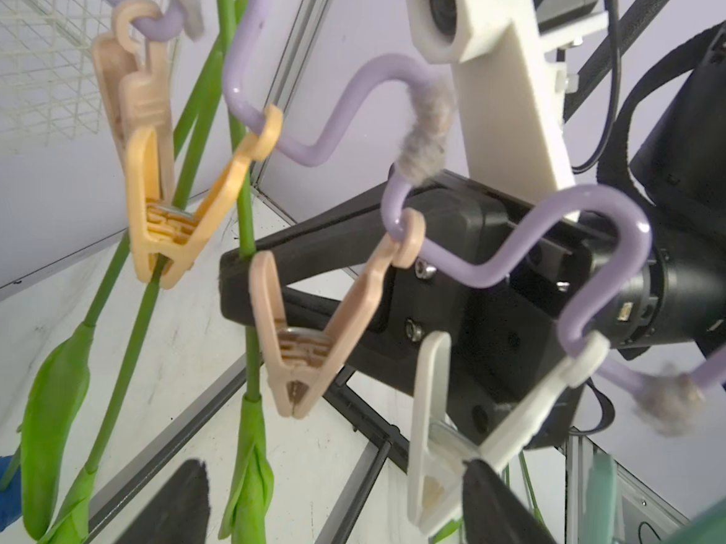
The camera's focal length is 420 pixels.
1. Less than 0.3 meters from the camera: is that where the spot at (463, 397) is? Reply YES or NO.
YES
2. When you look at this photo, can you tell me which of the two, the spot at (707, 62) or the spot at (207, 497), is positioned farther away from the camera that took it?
the spot at (707, 62)
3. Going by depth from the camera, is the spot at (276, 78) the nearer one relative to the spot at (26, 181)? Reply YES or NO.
NO
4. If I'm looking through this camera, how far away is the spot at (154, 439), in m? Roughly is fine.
0.42 meters
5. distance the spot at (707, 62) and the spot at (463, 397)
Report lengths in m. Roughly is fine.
0.13 meters
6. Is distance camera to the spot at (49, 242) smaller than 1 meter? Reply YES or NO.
YES
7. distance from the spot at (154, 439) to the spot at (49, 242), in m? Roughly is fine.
0.25 meters
